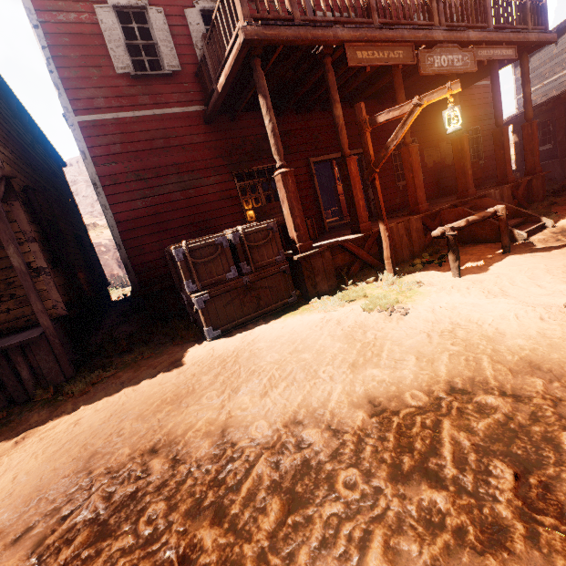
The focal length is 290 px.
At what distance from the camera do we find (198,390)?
3640 mm

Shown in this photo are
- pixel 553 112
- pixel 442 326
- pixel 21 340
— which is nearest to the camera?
pixel 442 326

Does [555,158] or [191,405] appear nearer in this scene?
[191,405]

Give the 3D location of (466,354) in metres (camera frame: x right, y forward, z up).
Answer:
(1.82, 2.91, -0.71)

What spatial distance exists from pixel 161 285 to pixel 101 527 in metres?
5.80

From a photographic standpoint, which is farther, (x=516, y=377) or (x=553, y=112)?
(x=553, y=112)

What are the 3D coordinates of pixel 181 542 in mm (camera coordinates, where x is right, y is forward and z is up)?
(-629, 1794, -1616)

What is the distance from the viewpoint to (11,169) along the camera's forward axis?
642 cm

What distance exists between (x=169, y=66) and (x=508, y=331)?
28.6ft

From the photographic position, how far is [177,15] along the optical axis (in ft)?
23.5

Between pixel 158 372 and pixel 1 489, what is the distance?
2.03 metres

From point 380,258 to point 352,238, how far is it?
4.02ft

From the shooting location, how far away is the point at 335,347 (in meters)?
3.77

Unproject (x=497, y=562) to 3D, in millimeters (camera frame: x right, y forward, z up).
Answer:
(972, 1320, -1270)

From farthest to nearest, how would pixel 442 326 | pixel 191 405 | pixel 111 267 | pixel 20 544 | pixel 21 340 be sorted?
pixel 111 267
pixel 21 340
pixel 442 326
pixel 191 405
pixel 20 544

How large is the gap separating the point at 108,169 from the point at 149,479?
6770 mm

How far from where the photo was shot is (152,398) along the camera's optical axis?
12.2 ft

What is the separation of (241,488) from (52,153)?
52.8ft

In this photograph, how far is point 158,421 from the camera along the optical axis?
10.5ft

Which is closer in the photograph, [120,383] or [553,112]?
[120,383]

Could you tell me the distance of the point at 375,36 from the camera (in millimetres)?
5826

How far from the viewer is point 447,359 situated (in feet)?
9.49

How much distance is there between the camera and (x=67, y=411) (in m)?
3.98
